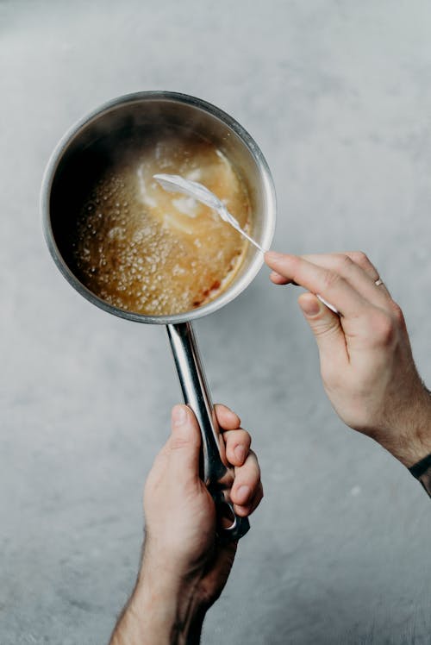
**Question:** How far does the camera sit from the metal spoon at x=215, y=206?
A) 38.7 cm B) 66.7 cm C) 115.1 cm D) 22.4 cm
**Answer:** B

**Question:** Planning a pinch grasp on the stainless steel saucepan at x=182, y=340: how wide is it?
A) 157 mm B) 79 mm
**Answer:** A

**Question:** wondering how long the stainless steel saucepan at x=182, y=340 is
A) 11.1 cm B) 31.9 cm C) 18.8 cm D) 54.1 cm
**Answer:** B

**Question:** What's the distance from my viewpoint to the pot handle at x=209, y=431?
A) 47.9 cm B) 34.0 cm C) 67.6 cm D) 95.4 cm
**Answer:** C

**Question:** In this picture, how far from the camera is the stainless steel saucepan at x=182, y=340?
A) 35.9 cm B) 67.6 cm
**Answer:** B

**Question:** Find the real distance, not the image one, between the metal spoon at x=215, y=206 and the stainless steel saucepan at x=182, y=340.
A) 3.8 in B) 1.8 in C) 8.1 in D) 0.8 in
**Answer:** A

